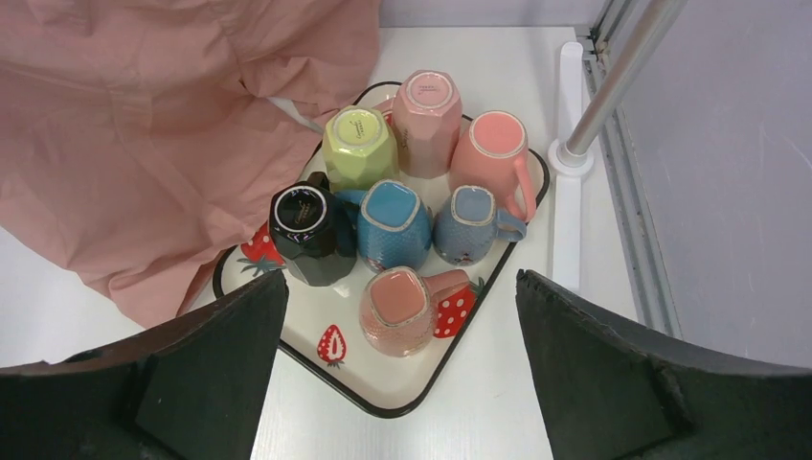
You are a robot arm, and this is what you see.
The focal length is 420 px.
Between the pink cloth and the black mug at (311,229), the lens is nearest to the black mug.
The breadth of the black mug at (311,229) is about 7.2 cm.
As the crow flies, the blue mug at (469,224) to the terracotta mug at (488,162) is 6.9 cm.
